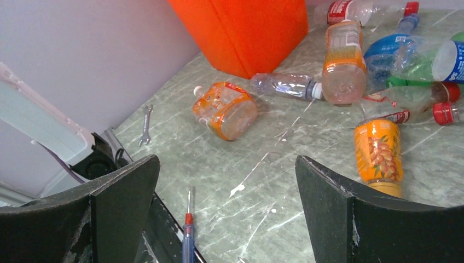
**Is the white cap at (316,94) less than 830 mm from where the fingers end? Reply YES or NO.**
YES

**distance left right from fingers to the bottle at (224,109)? Reply in plain English.**
Around 20 mm left.

**what's the forward distance to the bottle at (224,109) from the fingertips along the approach axis
Reply in plain English.**
Estimated 268 mm.

**How far is the red cap at (442,108) from my fingertips? Reply in plain English.**
About 383 mm.

